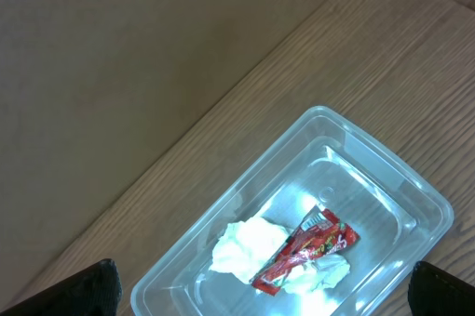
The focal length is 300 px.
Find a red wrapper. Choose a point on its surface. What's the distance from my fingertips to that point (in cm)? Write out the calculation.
Where the fingertips would meet: at (262, 276), depth ~ 9.5 cm
Red wrapper: at (324, 235), depth ~ 36.3 cm
Forward = object depth - fingertip depth = 36.3 - 9.5 = 26.8 cm
Right of the fingertips ~ 7.4 cm
Down from the fingertips ~ 4.9 cm
Straight-line distance = sqrt(forward**2 + right**2 + down**2) = sqrt(26.8**2 + 7.4**2 + 4.9**2) = 28.2 cm
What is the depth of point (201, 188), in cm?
47.5
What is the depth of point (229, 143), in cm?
48.4
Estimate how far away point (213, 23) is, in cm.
39.4
